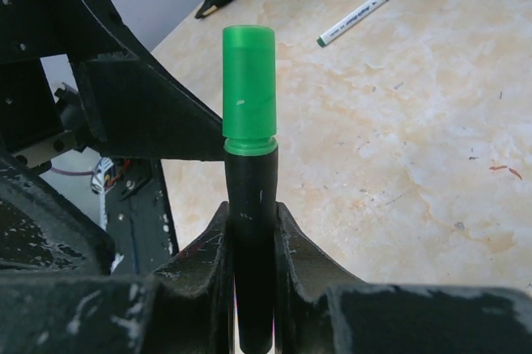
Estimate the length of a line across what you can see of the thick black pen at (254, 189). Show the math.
Actual span ~ 1.4 cm
Endpoints: (228, 190), (276, 189)
Span in pixels = sqrt((276 - 228)**2 + (190 - 189)**2) = 48 px
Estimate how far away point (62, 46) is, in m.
0.157
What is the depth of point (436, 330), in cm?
3.2
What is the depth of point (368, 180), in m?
0.325
